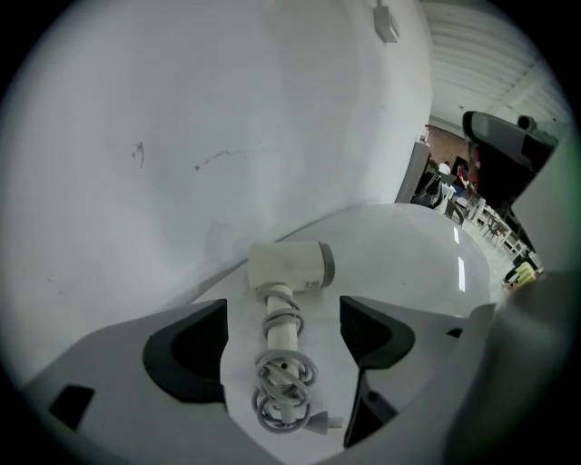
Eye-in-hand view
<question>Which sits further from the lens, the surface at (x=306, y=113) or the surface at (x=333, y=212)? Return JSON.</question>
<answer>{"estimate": "surface at (x=333, y=212)"}</answer>
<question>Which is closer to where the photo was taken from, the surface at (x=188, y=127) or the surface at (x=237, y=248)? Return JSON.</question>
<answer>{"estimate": "surface at (x=188, y=127)"}</answer>
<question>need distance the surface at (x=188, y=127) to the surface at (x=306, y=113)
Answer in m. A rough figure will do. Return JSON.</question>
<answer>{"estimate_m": 0.17}</answer>
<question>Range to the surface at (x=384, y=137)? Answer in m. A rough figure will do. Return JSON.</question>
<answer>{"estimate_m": 0.37}</answer>
